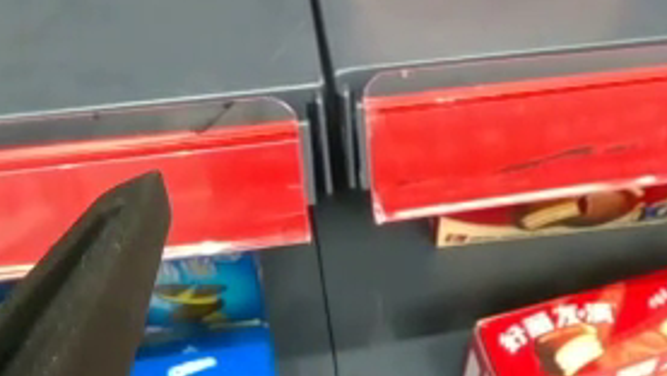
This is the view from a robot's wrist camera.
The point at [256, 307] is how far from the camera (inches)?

23.3

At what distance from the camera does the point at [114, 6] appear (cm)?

25.7

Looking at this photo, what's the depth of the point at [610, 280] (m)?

0.649

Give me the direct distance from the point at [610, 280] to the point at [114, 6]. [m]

0.515

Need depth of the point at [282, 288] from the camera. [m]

0.668

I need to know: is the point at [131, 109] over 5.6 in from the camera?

yes

